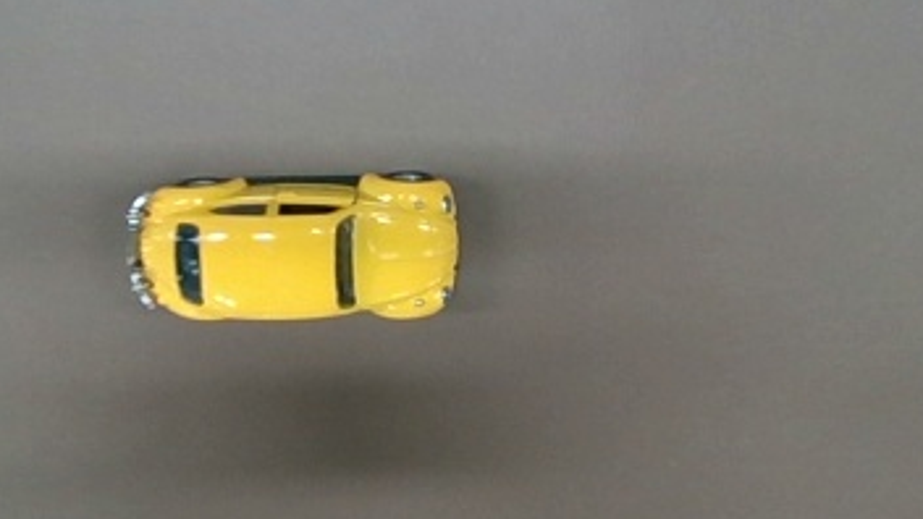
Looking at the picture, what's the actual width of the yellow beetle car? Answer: 4.6 centimetres
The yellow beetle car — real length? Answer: 10.6 centimetres
